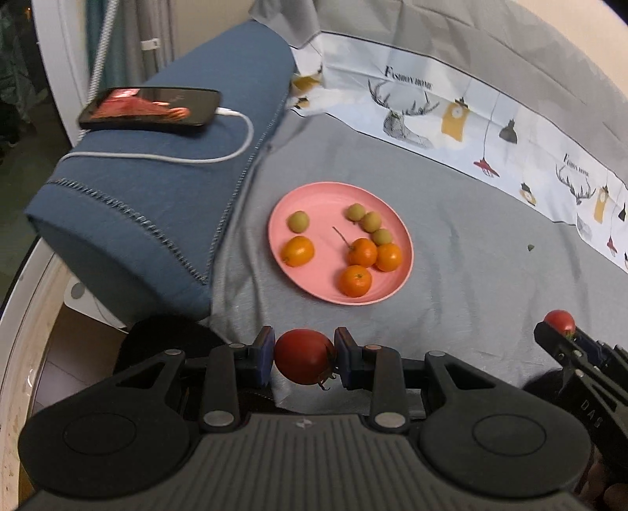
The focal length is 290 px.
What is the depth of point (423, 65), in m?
0.539
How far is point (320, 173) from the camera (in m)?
0.467
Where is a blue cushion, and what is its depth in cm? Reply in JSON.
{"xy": [138, 229], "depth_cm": 20.5}
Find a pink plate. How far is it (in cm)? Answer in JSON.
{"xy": [324, 201], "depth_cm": 43.0}
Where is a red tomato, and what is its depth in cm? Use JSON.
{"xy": [304, 353], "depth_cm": 13.0}
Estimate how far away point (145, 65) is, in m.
0.583
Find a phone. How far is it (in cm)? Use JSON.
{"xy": [160, 109], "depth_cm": 24.8}
